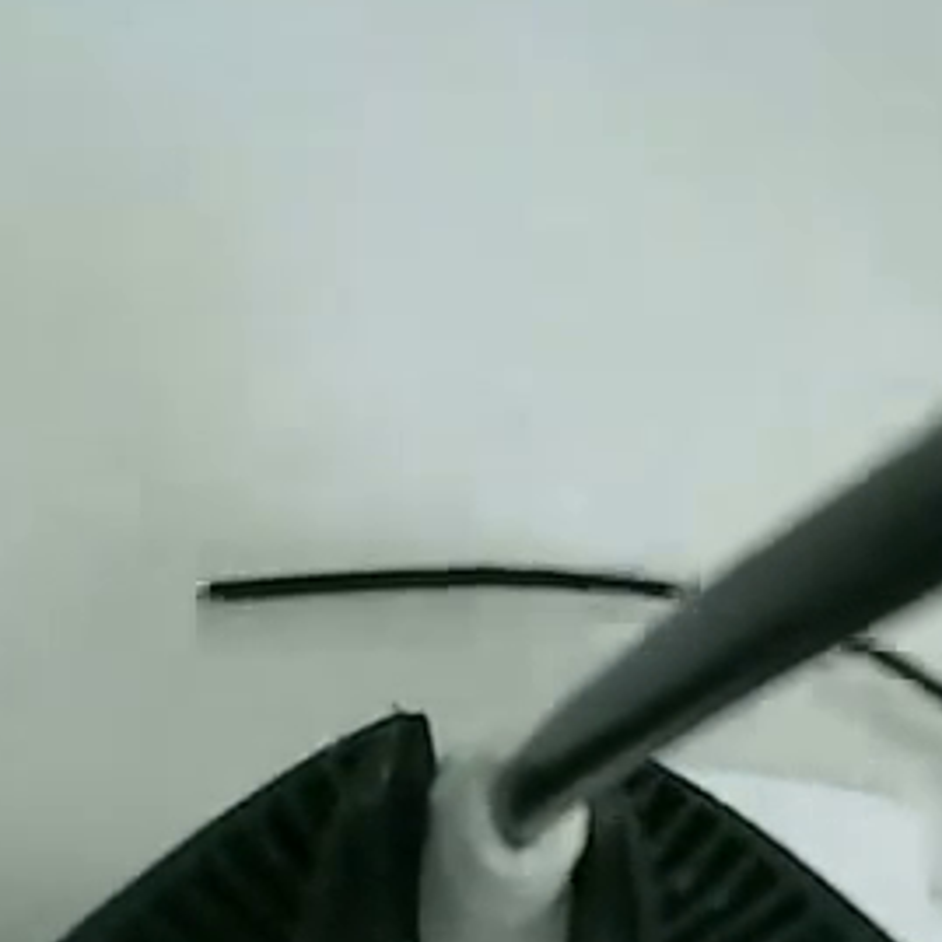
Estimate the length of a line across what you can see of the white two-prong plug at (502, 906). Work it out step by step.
Actual size ≈ 1.2 cm
Endpoints: (421, 895), (566, 915)
Size in the image = √((566 - 421)² + (915 - 895)²) = 146 px
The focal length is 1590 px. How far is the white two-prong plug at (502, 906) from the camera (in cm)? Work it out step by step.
Distance = focal length × actual size / size in the image = 1590 × 1.2 / 146 = 13.1 cm
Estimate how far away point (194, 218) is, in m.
0.265
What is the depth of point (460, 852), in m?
0.123
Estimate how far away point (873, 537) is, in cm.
6.9
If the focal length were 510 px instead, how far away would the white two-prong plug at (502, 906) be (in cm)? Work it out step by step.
Distance = focal length × actual size / size in the image = 510 × 1.2 / 146 = 4.2 cm
